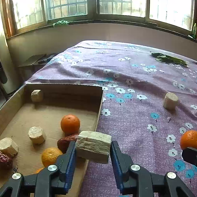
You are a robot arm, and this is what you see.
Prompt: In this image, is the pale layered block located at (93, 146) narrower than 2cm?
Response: no

